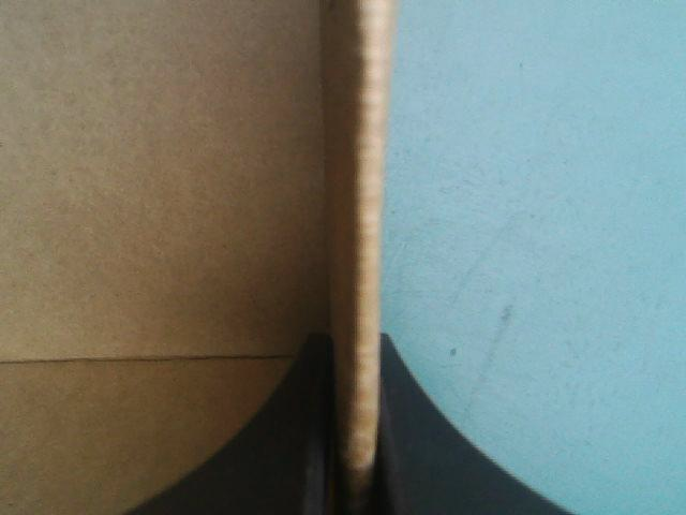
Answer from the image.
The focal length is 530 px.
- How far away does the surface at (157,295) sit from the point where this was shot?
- I'd say 192 mm.
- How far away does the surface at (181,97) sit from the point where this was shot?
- I'd say 172 mm.
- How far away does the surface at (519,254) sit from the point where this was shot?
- I'd say 309 mm.
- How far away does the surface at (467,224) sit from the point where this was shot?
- I'd say 307 mm.
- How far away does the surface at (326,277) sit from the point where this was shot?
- I'd say 184 mm.
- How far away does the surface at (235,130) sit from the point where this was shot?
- I'd say 174 mm.
